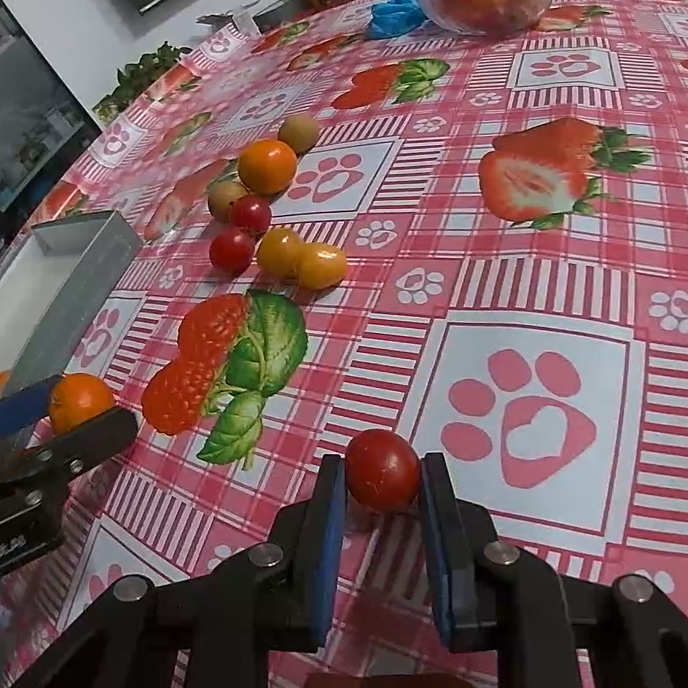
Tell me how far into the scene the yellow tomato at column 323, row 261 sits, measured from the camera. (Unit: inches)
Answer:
7.2
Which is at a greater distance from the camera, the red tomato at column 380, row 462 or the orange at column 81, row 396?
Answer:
orange
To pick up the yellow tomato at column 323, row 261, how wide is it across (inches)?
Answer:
0.8
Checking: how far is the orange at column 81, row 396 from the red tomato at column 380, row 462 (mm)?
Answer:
151
